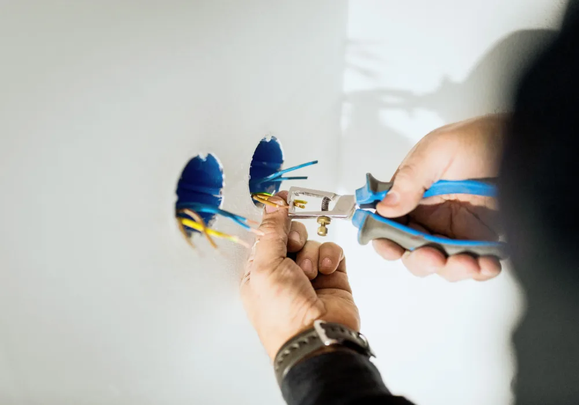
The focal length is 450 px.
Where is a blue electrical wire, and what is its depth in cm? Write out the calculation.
Location: (215, 211)
Opposite edges: (176, 204), (250, 227)
Size in pixels = sqrt((250 - 176)^2 + (227 - 204)^2) = 77 px
Real size: about 5.4 cm
Depth = focal length * real size / size in pixels = 450 * 5.4 / 77 = 31.6 cm
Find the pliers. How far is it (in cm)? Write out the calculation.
Location: (386, 225)
Opposite edges: (287, 201), (504, 244)
Size in pixels = sqrt((504 - 287)^2 + (244 - 201)^2) = 221 px
Real size: about 16.7 cm
Depth = focal length * real size / size in pixels = 450 * 16.7 / 221 = 34.0 cm
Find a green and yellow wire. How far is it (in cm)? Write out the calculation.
Location: (203, 229)
Opposite edges: (176, 218), (248, 247)
Size in pixels = sqrt((248 - 176)^2 + (247 - 218)^2) = 78 px
Real size: about 5.2 cm
Depth = focal length * real size / size in pixels = 450 * 5.2 / 78 = 30.0 cm
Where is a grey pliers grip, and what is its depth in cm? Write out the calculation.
Location: (419, 238)
Opposite edges: (352, 221), (506, 254)
Size in pixels = sqrt((506 - 352)^2 + (254 - 221)^2) = 157 px
Real size: about 11.8 cm
Depth = focal length * real size / size in pixels = 450 * 11.8 / 157 = 33.8 cm
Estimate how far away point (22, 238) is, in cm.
21.8
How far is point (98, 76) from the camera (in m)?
0.237
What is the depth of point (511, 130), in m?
0.401
